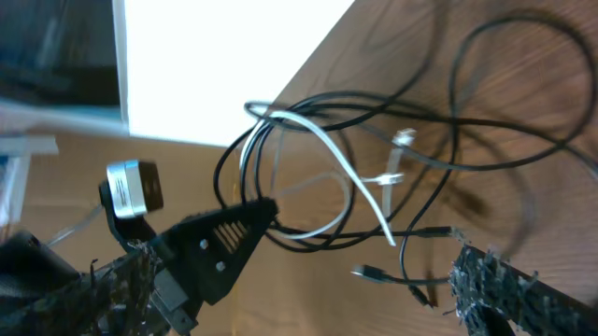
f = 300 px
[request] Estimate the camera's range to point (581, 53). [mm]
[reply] Its depth is about 235 mm.
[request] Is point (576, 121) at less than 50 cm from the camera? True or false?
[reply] true
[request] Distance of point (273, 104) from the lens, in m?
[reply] Depth: 0.826 m.
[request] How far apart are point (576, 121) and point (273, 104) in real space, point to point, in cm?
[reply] 66.9 cm
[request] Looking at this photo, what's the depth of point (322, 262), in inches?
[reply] Roughly 21.1 in from the viewpoint.
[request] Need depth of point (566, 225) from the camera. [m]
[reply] It's roughly 0.233 m from the lens.
